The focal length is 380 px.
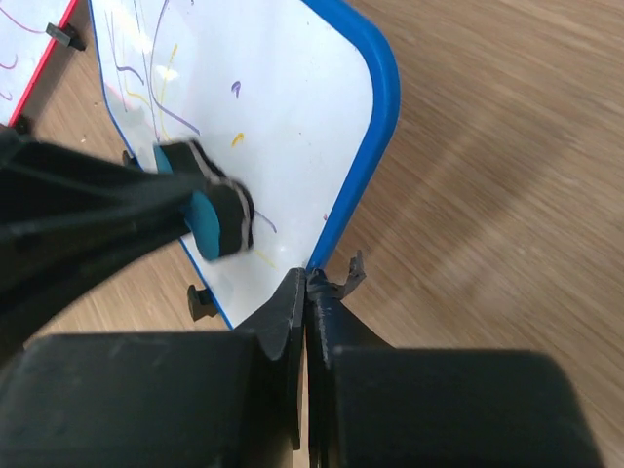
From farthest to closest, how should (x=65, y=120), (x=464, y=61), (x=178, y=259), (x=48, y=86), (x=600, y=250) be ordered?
(x=48, y=86) → (x=65, y=120) → (x=178, y=259) → (x=464, y=61) → (x=600, y=250)

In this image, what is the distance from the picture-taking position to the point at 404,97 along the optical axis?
24.5cm

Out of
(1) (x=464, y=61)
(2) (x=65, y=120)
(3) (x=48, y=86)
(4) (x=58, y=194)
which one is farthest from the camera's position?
(3) (x=48, y=86)

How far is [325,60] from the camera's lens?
4.76 inches

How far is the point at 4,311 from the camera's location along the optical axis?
0.127m

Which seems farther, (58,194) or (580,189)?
(580,189)

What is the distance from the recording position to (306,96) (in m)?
0.134

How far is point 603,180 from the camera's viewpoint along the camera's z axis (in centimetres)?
18.4

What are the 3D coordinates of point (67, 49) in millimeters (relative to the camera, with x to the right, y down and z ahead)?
(-330, -248, 507)

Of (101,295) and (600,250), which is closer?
(600,250)

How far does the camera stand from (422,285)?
0.720 feet

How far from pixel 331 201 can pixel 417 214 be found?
0.351ft

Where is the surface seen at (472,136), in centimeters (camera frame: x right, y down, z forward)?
(9.2, -5.6, 21.9)

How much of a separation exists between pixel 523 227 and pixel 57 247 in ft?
0.693

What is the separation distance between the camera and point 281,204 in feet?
0.534

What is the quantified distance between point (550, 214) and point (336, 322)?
156 millimetres

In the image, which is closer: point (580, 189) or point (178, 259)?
point (580, 189)

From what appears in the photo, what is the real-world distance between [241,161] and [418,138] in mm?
117

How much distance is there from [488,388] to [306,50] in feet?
0.391

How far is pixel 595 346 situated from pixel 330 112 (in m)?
0.162

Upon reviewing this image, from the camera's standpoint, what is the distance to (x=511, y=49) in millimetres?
216

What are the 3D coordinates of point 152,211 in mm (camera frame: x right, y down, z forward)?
(-68, -10, 162)

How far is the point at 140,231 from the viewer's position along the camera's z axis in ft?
0.545
